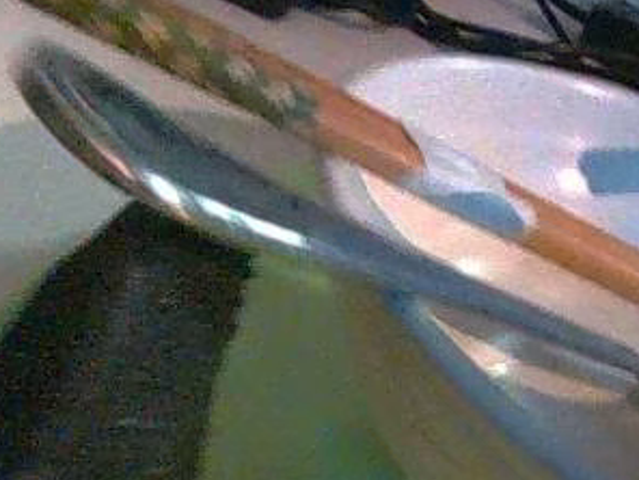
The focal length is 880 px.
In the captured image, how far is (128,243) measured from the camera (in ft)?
0.277

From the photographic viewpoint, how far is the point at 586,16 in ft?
1.743

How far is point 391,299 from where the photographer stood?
0.362 ft

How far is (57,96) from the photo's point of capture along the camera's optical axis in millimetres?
89

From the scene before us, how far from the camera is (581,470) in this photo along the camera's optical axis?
0.321 ft

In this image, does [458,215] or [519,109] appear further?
[519,109]

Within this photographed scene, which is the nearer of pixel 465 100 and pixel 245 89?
pixel 245 89

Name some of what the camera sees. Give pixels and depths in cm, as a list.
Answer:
- fork [393,273]: 10.2 cm

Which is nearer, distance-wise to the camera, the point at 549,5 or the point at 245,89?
the point at 245,89

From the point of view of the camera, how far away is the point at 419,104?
0.614ft

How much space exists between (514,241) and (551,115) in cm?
8.0

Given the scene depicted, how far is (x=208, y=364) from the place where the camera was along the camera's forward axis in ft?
0.280

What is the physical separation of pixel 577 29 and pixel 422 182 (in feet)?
1.445

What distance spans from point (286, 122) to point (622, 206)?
4.63 inches

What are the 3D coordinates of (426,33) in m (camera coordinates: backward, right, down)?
(-0.449, 0.056, -0.109)

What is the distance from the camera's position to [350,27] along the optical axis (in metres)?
0.433

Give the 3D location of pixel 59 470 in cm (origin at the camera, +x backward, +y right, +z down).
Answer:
(-6.6, -1.8, 1.6)
